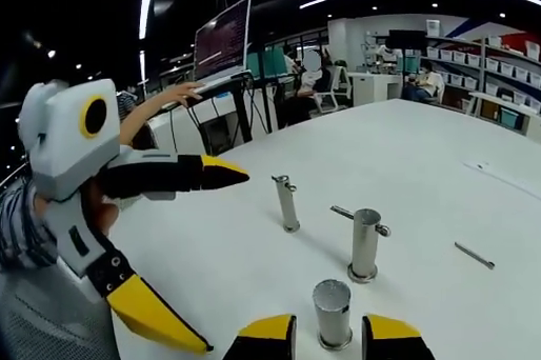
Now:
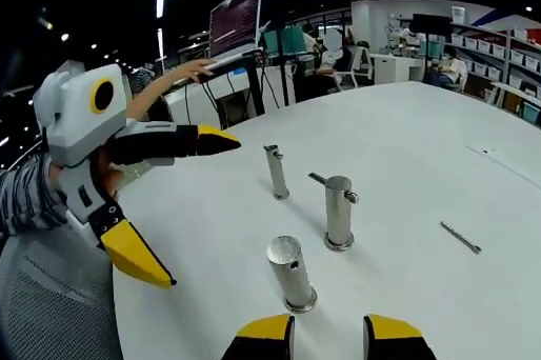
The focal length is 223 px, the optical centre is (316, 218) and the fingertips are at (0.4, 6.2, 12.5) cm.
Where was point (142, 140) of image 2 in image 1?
[139, 171]
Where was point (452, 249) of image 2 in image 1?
[468, 268]
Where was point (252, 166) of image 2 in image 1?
[257, 198]
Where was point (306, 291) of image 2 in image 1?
[345, 330]
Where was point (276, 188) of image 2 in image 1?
[286, 221]
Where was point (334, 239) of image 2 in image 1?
[358, 271]
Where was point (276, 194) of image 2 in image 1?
[286, 226]
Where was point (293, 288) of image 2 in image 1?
[331, 328]
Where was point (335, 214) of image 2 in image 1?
[361, 247]
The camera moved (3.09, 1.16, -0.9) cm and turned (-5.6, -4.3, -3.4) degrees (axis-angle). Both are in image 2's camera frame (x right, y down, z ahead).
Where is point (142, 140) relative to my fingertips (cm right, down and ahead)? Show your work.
Match in image 1: (139, 171)
Lens distortion: too large to triangulate
Depth ≈ 14.8 cm
Right of the camera ≈ -15.9 cm
Down from the camera ≈ -7.1 cm
Offset = (right, down, depth) − fingertips = (-15.9, -7.1, 14.8) − (0.4, 6.2, 12.5) = (-16.3, -13.3, 2.3) cm
Would the fingertips close on that exact spot? no
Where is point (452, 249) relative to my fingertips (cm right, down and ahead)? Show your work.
Match in image 1: (468, 268)
Lens distortion: too large to triangulate
Depth ≈ 18.0 cm
Right of the camera ≈ 12.8 cm
Down from the camera ≈ 2.9 cm
Offset = (right, down, depth) − fingertips = (12.8, 2.9, 18.0) − (0.4, 6.2, 12.5) = (12.4, -3.3, 5.5) cm
Would the fingertips close on that exact spot? no
